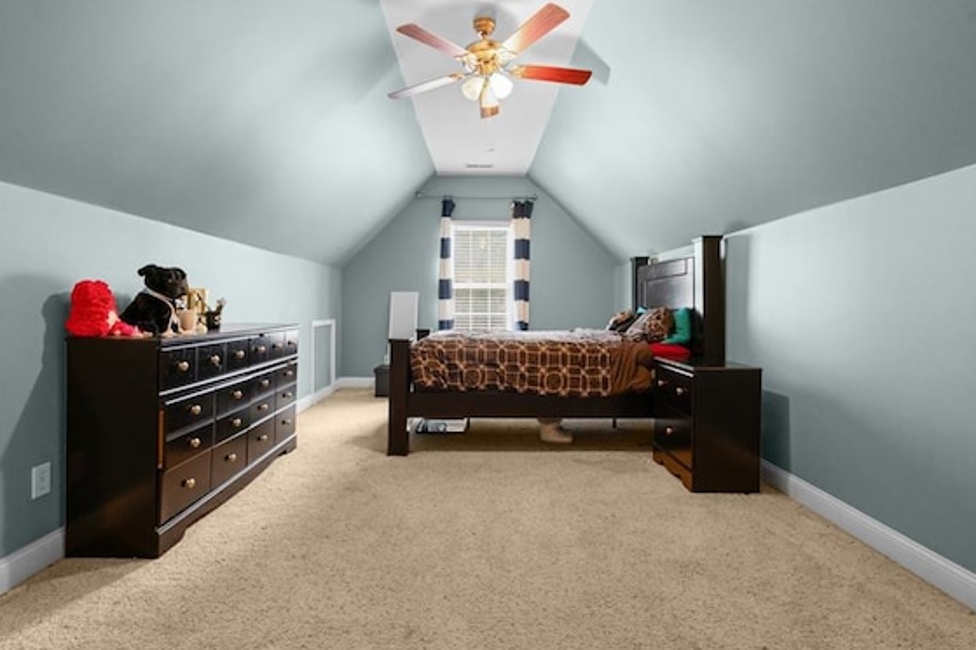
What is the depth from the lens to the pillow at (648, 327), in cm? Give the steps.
Edges: (623, 333), (672, 327)
Physical span across the line of sight ~ 38.2 cm
Span in pixels = sqrt((672 - 623)**2 + (333 - 327)**2) = 49 px
Focal length ~ 510 px
Distance from the camera = focal length * physical span / span in pixels = 510 * 38.2 / 49 = 397.6 cm
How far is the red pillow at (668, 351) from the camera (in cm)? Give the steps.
Edges: (650, 348), (691, 353)
Physical span across the line of sight ~ 29.2 cm
Span in pixels = sqrt((691 - 650)**2 + (353 - 348)**2) = 41 px
Distance from the camera = focal length * physical span / span in pixels = 510 * 29.2 / 41 = 363.2 cm
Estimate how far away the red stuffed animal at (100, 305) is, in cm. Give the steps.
Edges: (67, 333), (144, 333)
Physical span across the line of sight ~ 31.4 cm
Span in pixels = 144 - 67 = 77 px
Distance from the camera = focal length * physical span / span in pixels = 510 * 31.4 / 77 = 208.0 cm
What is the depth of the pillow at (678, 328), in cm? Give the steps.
Edges: (682, 307), (682, 345)
Physical span across the line of sight ~ 29.1 cm
Span in pixels = 345 - 307 = 38 px
Distance from the camera = focal length * physical span / span in pixels = 510 * 29.1 / 38 = 390.6 cm
